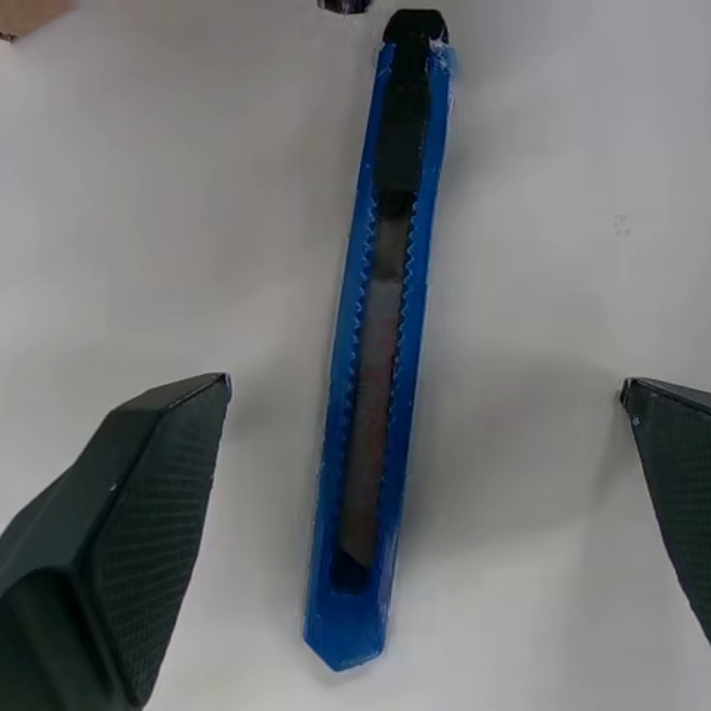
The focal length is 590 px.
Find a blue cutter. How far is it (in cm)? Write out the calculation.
Position in the image: (375, 363)
Edge pixels: (336, 334), (420, 344)
Apparent span = sqrt((420 - 336)**2 + (344 - 334)**2) = 85 px
True span ~ 1.5 cm
Depth = focal length * true span / apparent span = 590 * 1.5 / 85 = 10.4 cm
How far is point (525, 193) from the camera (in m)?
0.106
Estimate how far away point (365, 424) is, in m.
0.101
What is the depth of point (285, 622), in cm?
9.6
